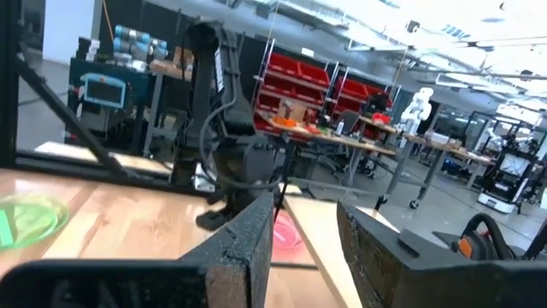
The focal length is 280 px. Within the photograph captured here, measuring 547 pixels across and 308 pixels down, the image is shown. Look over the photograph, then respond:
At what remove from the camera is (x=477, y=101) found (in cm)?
505.6

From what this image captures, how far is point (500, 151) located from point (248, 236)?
6183mm

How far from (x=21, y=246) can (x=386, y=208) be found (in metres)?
3.476

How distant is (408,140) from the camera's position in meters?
3.332

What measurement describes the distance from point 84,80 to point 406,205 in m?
3.782

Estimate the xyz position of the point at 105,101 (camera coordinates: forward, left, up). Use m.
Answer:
(2.278, 1.403, 0.447)

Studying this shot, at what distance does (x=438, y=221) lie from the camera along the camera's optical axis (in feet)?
11.204

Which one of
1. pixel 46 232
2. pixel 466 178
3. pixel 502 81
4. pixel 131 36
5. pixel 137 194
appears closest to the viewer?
pixel 46 232

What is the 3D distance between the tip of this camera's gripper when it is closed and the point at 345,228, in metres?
0.022

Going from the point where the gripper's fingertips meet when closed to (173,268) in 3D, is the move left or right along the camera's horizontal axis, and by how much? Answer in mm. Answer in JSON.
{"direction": "left", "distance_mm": 24}

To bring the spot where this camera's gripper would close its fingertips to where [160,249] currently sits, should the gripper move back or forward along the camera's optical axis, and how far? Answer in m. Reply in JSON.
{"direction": "forward", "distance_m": 0.366}

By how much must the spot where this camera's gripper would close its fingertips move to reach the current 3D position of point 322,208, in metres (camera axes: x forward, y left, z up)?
(0.360, -0.071, -0.071)

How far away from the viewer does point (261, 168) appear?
18.94 inches

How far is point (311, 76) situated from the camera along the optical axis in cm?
396.6

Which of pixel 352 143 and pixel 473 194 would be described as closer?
pixel 352 143

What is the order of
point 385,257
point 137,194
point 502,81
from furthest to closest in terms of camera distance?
point 502,81 > point 137,194 > point 385,257

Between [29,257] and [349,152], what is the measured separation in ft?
12.336

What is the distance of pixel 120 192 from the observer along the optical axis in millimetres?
598

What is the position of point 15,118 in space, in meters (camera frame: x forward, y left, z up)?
(0.546, 0.515, 0.073)

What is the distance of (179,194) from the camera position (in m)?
0.666

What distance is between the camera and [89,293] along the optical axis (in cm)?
3.8

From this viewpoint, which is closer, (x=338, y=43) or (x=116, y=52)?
(x=116, y=52)

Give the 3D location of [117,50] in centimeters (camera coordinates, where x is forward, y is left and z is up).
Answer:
(234.1, 134.2, 89.0)

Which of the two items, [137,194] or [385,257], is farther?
[137,194]

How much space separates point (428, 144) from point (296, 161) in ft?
5.482

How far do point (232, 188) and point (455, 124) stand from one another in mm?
5826

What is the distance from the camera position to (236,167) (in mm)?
476
